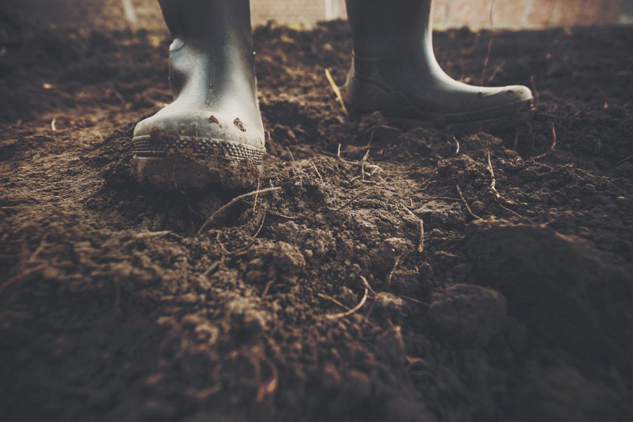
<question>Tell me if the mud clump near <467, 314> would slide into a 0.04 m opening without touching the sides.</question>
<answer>No</answer>
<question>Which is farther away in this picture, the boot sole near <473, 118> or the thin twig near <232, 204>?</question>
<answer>The boot sole is the more distant one.</answer>
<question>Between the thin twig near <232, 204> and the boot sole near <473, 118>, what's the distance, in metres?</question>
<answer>0.326 m</answer>
